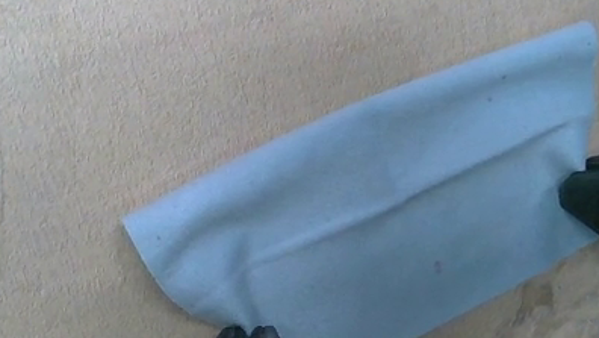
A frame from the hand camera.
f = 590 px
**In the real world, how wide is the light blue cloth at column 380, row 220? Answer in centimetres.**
6.7 cm

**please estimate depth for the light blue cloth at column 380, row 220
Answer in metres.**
0.158 m

